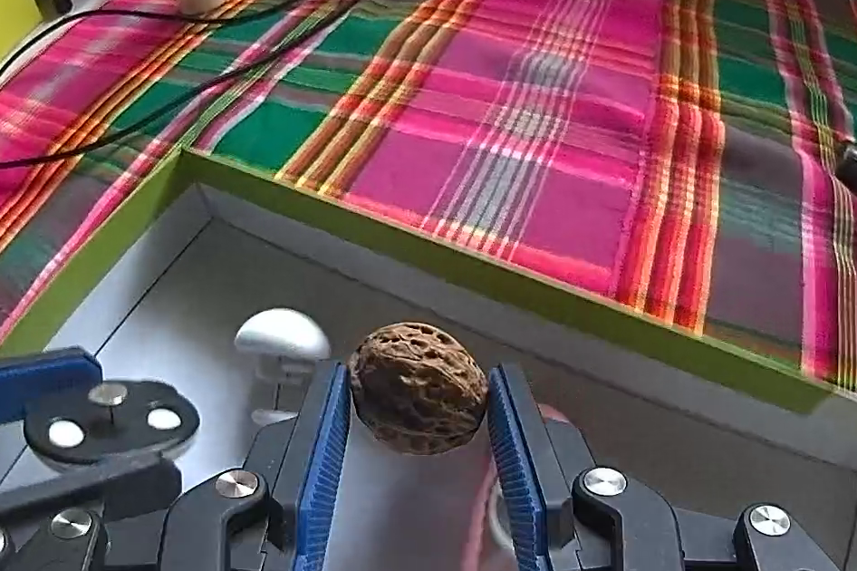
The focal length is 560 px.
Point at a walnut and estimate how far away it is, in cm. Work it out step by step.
Position in the image: (418, 388)
Endpoints: (366, 338), (468, 440)
Span in pixels = sqrt((468 - 366)^2 + (440 - 338)^2) = 144 px
Actual span ≈ 3.1 cm
Distance = focal length * actual span / span in pixels = 560 * 3.1 / 144 = 12.1 cm
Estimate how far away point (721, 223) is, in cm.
17.6
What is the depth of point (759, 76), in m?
0.23
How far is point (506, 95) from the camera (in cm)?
22.8
